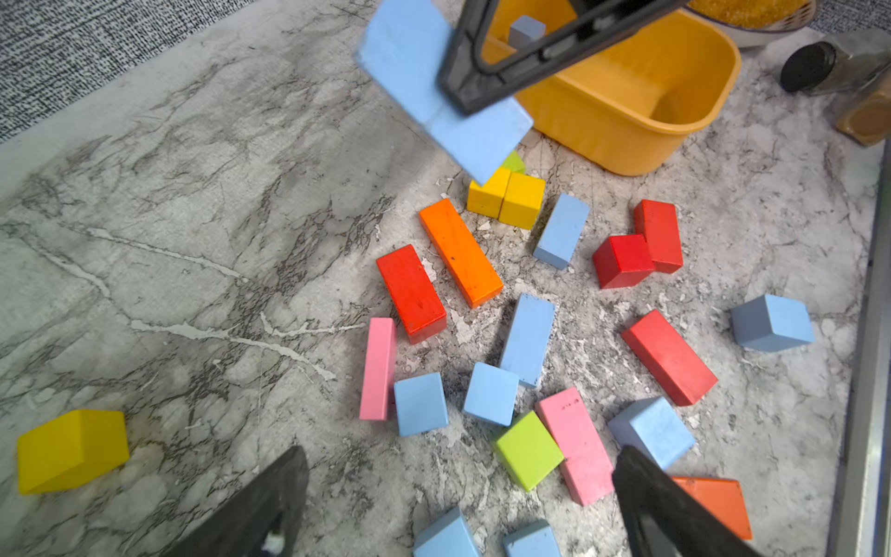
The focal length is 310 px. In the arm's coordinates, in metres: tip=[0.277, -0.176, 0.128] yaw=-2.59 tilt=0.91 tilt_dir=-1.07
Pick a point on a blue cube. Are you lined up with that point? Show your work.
Blue cube: at (422, 414)
Where the gripper would land if it went straight down: (444, 449)
Error right in the picture ~ -0.014 m
Error up in the picture ~ 0.018 m
Picture right, in the arm's axes = (cos(yaw), sin(yaw)) = (cos(-2.59), sin(-2.59)) = (-0.852, -0.524)
Picture up, in the arm's axes = (-sin(yaw), cos(yaw)) = (0.524, -0.852)
Move = error right * picture right + error up * picture up = -0.014 * (-0.852, -0.524) + 0.018 * (0.524, -0.852) = (0.021, -0.008) m
Target = tip + move = (0.277, -0.176) + (0.021, -0.008) = (0.298, -0.184) m
Distance to move = sqrt(0.021**2 + (-0.008)**2) = 0.022 m
Lined up (within 0.02 m)? 0.022 >= 0.02, so no
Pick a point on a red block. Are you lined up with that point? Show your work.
Red block: at (666, 354)
Where the gripper would land if it went straight down: (444, 449)
Error right in the picture ~ 0.153 m
Error up in the picture ~ 0.056 m
Picture right, in the arm's axes = (cos(yaw), sin(yaw)) = (cos(-2.59), sin(-2.59)) = (-0.852, -0.524)
Picture up, in the arm's axes = (-sin(yaw), cos(yaw)) = (0.524, -0.852)
Move = error right * picture right + error up * picture up = 0.153 * (-0.852, -0.524) + 0.056 * (0.524, -0.852) = (-0.101, -0.128) m
Target = tip + move = (0.277, -0.176) + (-0.101, -0.128) = (0.176, -0.304) m
Distance to move = sqrt((-0.101)**2 + (-0.128)**2) = 0.163 m
Lined up (within 0.02 m)? 0.163 >= 0.02, so no
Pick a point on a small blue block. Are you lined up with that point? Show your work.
Small blue block: at (771, 321)
Where the gripper would land if it went straight down: (444, 449)
Error right in the picture ~ 0.225 m
Error up in the picture ~ 0.075 m
Picture right, in the arm's axes = (cos(yaw), sin(yaw)) = (cos(-2.59), sin(-2.59)) = (-0.852, -0.524)
Picture up, in the arm's axes = (-sin(yaw), cos(yaw)) = (0.524, -0.852)
Move = error right * picture right + error up * picture up = 0.225 * (-0.852, -0.524) + 0.075 * (0.524, -0.852) = (-0.152, -0.182) m
Target = tip + move = (0.277, -0.176) + (-0.152, -0.182) = (0.125, -0.358) m
Distance to move = sqrt((-0.152)**2 + (-0.182)**2) = 0.237 m
Lined up (within 0.02 m)? 0.237 >= 0.02, so no
